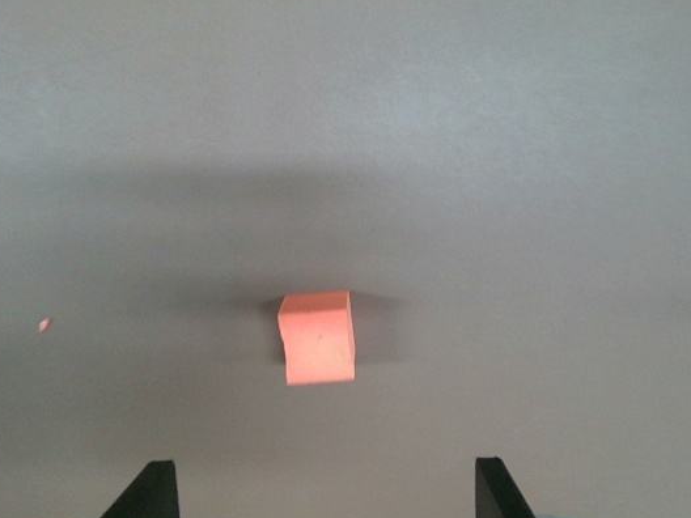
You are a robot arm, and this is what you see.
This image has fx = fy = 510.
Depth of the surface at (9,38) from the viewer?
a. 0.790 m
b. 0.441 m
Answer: b
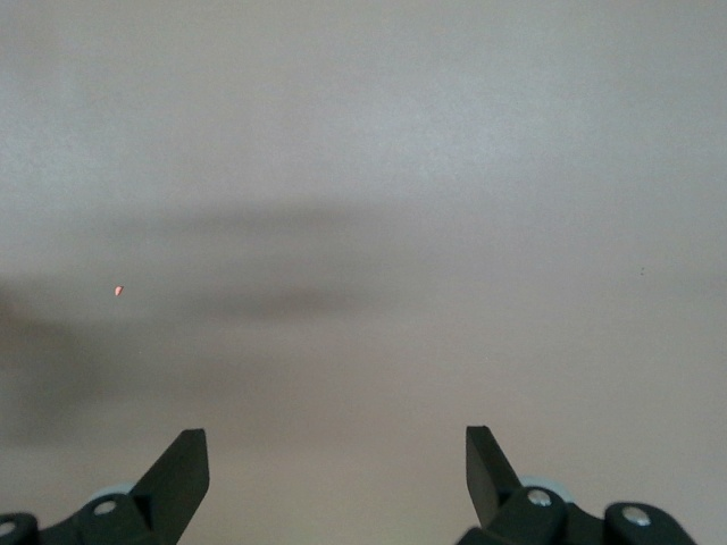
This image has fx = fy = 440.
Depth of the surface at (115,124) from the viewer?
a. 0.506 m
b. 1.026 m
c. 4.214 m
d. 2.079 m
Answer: a
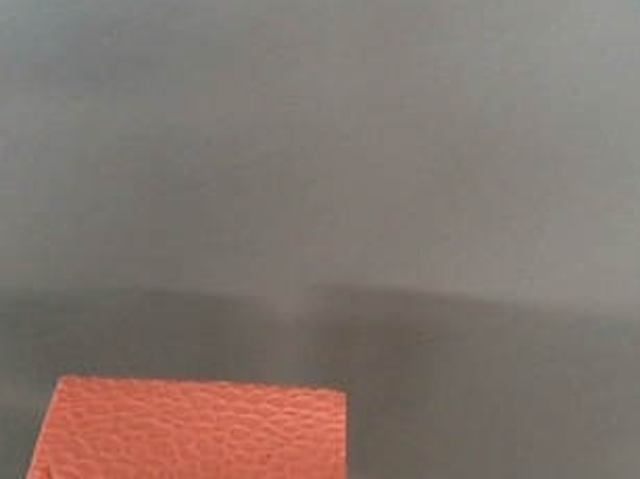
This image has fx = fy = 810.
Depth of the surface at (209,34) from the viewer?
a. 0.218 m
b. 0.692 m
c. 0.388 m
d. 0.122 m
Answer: a
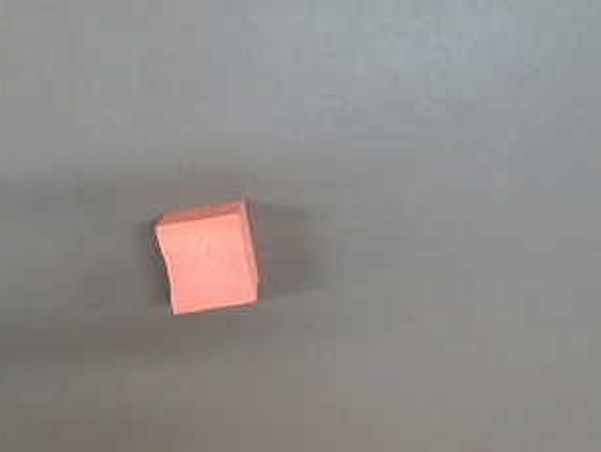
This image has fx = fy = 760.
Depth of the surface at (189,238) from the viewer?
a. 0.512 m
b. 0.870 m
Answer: a
